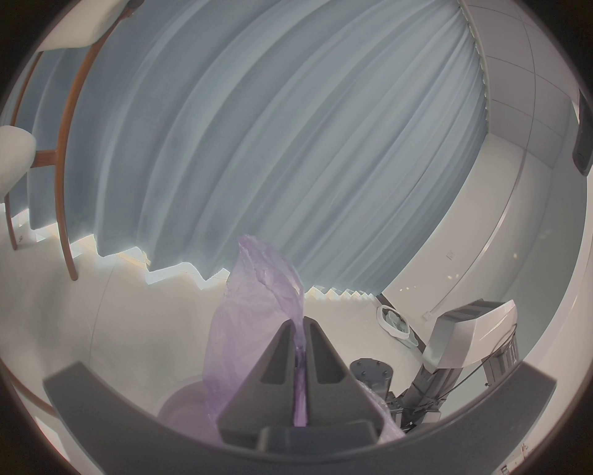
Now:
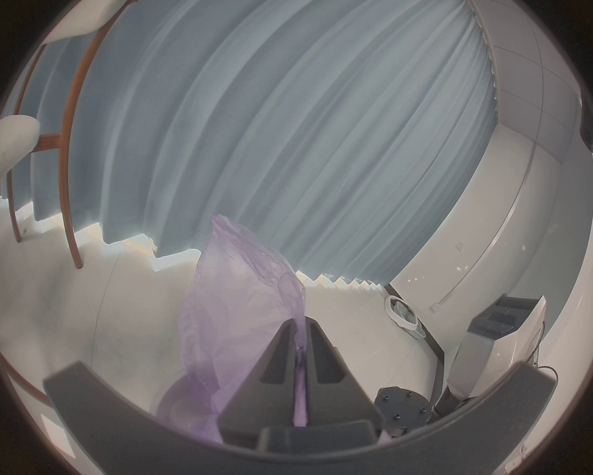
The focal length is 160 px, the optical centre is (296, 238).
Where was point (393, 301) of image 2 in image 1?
[385, 310]
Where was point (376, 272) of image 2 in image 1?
[367, 282]
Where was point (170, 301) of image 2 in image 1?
[164, 314]
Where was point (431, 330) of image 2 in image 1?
[423, 338]
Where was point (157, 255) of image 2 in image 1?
[150, 269]
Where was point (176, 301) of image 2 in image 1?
[169, 313]
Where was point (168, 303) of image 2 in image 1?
[161, 316]
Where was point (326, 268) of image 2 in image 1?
[318, 280]
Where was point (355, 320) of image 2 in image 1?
[346, 330]
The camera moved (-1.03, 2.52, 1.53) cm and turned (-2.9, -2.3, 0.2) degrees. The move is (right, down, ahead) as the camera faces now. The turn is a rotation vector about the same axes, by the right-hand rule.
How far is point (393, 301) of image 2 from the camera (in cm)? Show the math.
In image 1: (385, 310)
Lens distortion: too large to triangulate
Estimated depth ~ 141.6 cm
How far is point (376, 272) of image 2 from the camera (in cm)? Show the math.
In image 1: (367, 282)
Lens distortion: small
With the camera's turn undone = (367, 282) rotated by (2.9, 2.3, -0.2) degrees = (374, 274)
Shift in x = 374 - 376 = -2 px, too small to triangulate
Estimated depth ~ 125.7 cm
